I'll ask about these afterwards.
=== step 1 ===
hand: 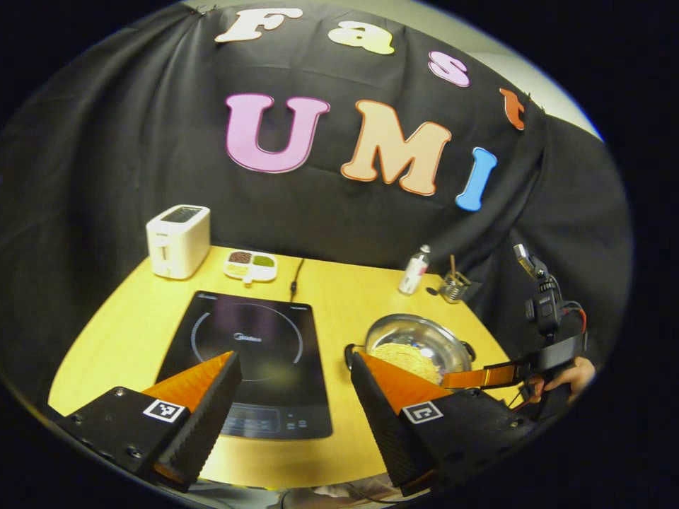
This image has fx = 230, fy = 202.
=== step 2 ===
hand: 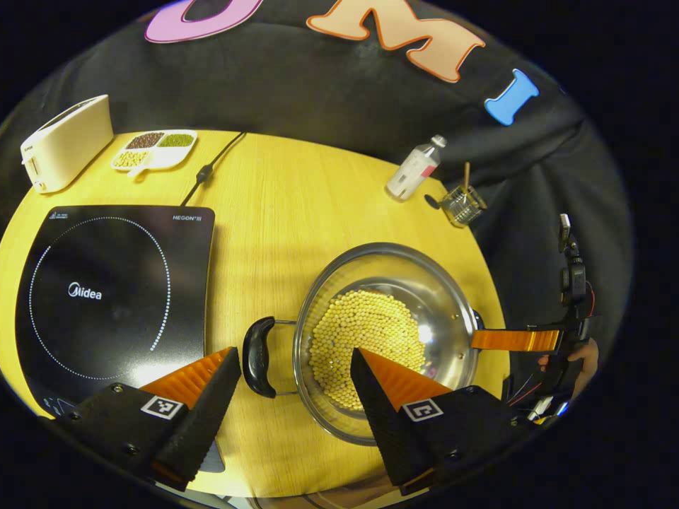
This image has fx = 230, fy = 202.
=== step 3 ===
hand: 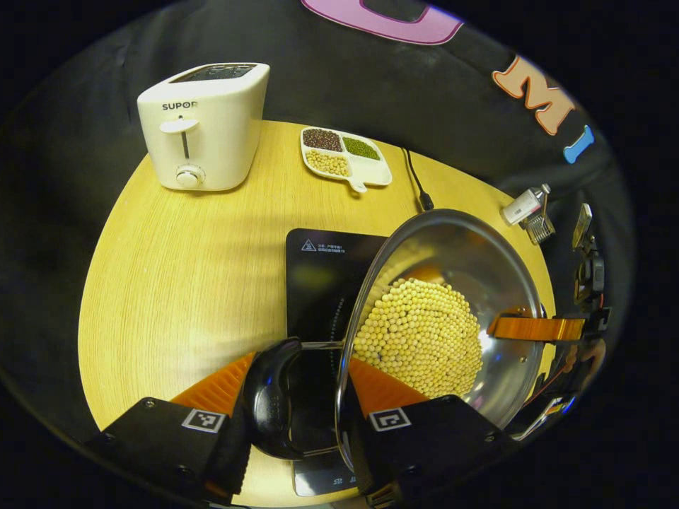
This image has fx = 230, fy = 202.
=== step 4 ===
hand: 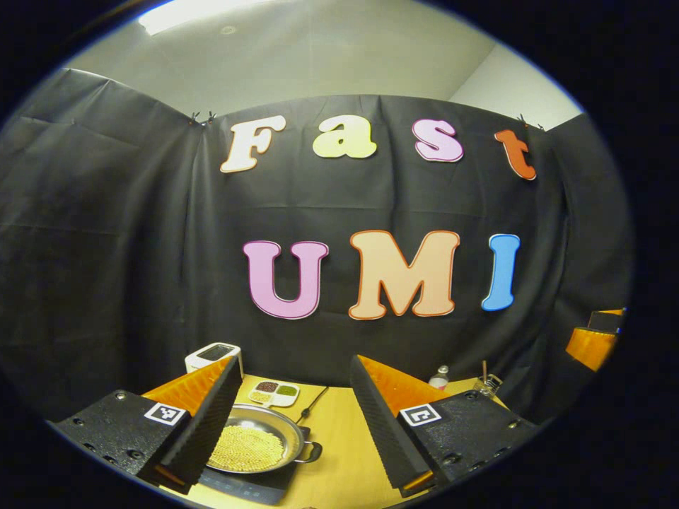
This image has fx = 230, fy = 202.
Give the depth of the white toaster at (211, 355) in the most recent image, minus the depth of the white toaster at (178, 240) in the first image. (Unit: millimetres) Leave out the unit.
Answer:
145
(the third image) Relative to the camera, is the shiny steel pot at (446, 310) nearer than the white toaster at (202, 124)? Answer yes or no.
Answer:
No
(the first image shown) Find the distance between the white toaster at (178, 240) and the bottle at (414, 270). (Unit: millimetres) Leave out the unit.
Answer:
669
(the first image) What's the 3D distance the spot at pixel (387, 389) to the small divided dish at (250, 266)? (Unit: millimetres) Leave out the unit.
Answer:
605
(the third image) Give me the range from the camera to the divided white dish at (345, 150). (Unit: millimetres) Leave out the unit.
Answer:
355
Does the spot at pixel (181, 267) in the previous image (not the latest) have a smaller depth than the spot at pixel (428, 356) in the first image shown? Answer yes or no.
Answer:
Yes
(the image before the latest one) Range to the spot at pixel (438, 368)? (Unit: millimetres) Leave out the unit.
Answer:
187
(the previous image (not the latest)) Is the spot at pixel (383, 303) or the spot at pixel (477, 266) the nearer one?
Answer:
spot at pixel (383, 303)
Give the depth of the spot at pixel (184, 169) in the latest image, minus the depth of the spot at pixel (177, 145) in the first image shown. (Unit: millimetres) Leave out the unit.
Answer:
271
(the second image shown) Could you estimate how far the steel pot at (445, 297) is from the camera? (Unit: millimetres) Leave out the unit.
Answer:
295
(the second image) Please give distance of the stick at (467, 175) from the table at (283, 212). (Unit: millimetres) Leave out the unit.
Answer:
461
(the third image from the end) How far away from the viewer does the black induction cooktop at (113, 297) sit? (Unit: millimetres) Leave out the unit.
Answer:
128
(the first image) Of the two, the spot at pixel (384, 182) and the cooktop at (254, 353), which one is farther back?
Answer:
spot at pixel (384, 182)
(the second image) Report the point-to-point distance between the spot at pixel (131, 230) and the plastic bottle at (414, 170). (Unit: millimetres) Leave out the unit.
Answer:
465
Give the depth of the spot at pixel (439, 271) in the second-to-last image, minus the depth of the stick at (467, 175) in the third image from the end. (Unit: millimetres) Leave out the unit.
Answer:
-240
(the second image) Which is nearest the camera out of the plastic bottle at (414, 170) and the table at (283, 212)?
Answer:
table
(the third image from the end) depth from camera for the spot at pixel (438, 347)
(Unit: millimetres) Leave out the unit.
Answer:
284
